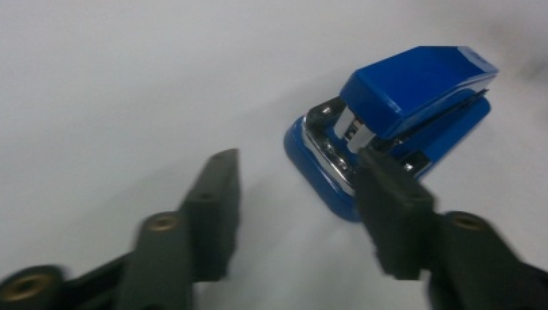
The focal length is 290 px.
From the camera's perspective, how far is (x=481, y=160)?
0.171m

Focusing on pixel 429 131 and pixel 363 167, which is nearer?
pixel 363 167

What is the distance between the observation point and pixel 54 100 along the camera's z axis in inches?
5.09

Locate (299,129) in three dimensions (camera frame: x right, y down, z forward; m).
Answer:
(0.012, -0.012, 0.139)

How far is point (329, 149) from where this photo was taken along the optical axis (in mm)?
128

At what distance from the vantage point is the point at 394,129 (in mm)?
101

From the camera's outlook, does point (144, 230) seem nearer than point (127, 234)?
Yes

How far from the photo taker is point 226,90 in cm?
15.6

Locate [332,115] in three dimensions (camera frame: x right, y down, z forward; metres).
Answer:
(0.027, -0.018, 0.137)

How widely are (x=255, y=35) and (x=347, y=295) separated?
0.504 feet

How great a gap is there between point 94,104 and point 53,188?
43 mm

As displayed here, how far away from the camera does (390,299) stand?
11.6cm

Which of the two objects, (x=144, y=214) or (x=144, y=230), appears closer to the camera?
(x=144, y=230)

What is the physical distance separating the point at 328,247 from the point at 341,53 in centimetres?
13.1

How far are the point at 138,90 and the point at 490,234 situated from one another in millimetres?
147

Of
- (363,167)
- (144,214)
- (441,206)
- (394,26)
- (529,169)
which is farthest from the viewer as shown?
(394,26)

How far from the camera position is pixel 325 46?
0.196 m

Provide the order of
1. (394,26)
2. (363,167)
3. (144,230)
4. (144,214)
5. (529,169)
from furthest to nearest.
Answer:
(394,26) → (529,169) → (144,214) → (363,167) → (144,230)

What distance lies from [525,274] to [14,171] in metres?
0.155

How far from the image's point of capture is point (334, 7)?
0.735ft

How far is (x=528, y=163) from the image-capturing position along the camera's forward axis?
178 millimetres

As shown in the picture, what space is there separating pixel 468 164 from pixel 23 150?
21.6 cm

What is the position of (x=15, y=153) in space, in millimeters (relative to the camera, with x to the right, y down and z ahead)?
(-102, -1, 113)
